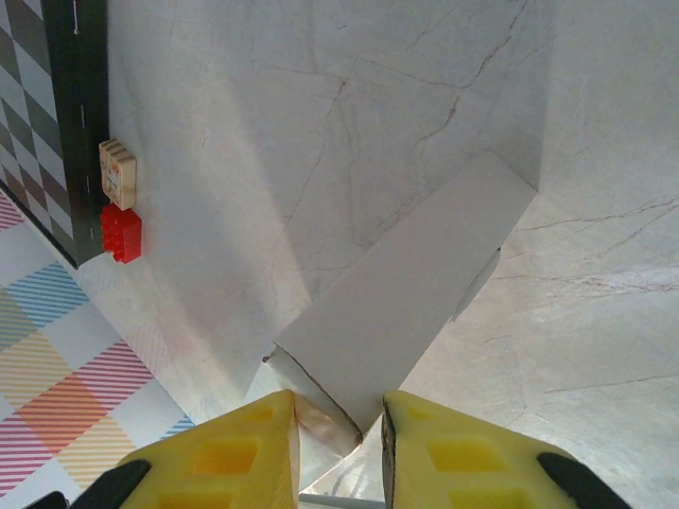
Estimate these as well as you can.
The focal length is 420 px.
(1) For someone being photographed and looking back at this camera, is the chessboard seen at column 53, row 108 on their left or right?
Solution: Right
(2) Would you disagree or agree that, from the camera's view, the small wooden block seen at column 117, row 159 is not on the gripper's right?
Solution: Agree
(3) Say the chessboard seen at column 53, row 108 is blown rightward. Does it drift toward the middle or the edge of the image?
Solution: The middle
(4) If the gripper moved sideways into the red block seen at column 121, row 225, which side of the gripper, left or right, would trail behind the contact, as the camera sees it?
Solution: Right
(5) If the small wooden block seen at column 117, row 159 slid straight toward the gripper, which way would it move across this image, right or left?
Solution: Right
